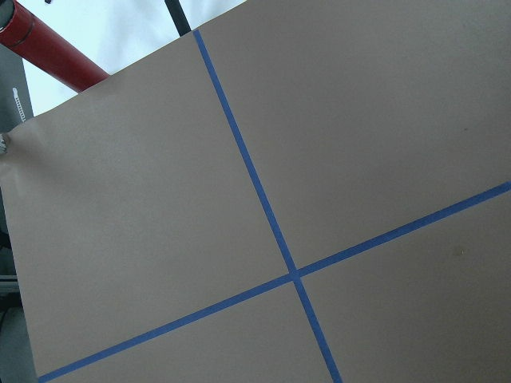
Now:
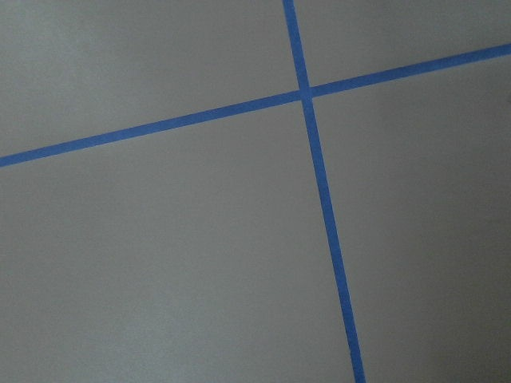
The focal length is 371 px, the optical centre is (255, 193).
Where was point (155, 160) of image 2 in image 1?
[191, 345]
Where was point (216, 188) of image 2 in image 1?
[240, 361]
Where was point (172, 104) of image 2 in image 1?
[199, 299]
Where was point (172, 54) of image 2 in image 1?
[195, 263]
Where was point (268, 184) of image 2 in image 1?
[280, 352]
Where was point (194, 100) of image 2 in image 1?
[214, 294]
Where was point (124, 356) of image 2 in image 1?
out of view
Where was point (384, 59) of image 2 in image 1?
[347, 240]
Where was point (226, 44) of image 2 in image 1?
[231, 249]
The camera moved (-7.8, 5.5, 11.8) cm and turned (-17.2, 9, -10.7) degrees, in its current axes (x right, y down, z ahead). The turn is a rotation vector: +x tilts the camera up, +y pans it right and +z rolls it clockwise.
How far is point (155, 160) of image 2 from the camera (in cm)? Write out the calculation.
In image 1: (191, 345)
Lens distortion: small
Without the rotation = (191, 345) rotated by (17.2, -9, 10.7) degrees = (119, 211)
Disparity in y = 211 - 160 = 51 px
Pixels from centre = 211 - 193 = 18 px
Depth = (focal length × move down - pixels from centre × move ahead) / disparity = (371 × 5.5 - 18 × 11.8) / 51 = (2040.5 - 212.4) / 51 = 1828.1 / 51 = 35.8 cm
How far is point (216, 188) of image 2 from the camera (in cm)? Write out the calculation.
In image 1: (240, 361)
Lens distortion: small
Without the rotation = (240, 361) rotated by (17.2, -9, 10.7) degrees = (165, 232)
Disparity in x = 165 - 216 = -51 px
Pixels from centre = 165 - 255 = -90 px
Depth = (focal length × move right - pixels from centre × move ahead) / disparity = (371 × (-7.8) - (-90) × 11.8) / (-51) = (-2893.8 - (-1062)) / (-51) = -1831.8 / (-51) = 35.9 cm
